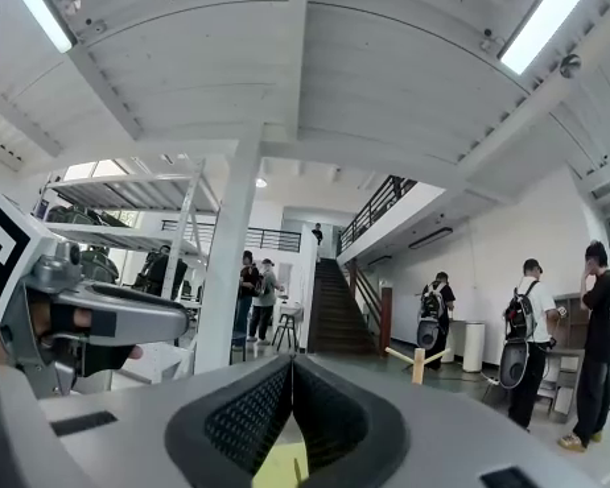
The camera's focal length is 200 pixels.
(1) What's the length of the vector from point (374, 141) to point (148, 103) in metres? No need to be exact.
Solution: About 2.5 m apart.
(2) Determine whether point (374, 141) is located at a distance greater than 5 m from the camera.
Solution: No
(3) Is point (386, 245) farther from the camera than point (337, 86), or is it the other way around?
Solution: My answer is point (386, 245).
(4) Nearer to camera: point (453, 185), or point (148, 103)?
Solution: Point (148, 103), I think.
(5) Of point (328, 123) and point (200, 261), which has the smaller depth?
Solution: It looks like point (200, 261) is nearer.
